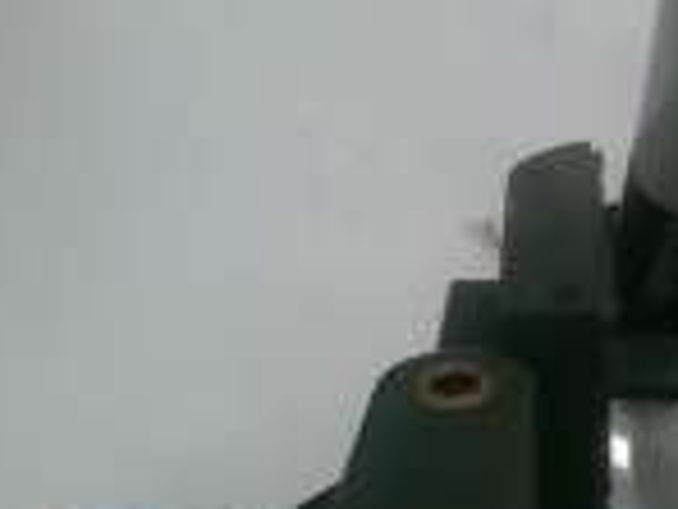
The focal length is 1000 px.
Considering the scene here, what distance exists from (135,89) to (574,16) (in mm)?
83

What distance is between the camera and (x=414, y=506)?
0.061 metres

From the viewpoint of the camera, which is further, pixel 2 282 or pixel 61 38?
pixel 61 38

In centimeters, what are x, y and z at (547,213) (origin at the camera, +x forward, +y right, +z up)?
(9.0, 1.9, 0.4)

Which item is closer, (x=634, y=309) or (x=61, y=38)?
(x=634, y=309)

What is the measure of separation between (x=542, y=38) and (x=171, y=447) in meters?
0.080

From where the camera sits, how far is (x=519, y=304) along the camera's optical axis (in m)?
0.076

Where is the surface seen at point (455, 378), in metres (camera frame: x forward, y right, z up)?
(0.073, 0.009, -0.009)

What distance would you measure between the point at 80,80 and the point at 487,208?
0.304 ft

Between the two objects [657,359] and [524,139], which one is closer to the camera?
[657,359]

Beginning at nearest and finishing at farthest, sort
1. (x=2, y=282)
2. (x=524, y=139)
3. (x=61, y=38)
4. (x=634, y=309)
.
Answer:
1. (x=634, y=309)
2. (x=524, y=139)
3. (x=2, y=282)
4. (x=61, y=38)

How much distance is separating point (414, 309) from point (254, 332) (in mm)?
26

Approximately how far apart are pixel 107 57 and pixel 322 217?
0.066 m

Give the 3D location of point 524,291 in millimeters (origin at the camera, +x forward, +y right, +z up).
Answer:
(78, 15, -3)

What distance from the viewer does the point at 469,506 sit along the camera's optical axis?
2.36 inches

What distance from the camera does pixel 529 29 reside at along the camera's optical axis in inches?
5.89

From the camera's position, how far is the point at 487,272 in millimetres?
136

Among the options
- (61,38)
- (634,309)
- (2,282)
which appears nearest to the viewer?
(634,309)

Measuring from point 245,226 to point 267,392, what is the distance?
0.028 meters

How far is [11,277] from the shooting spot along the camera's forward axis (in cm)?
18.4

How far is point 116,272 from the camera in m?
0.172

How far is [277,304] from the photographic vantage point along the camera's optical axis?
153mm

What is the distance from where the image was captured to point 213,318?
158mm
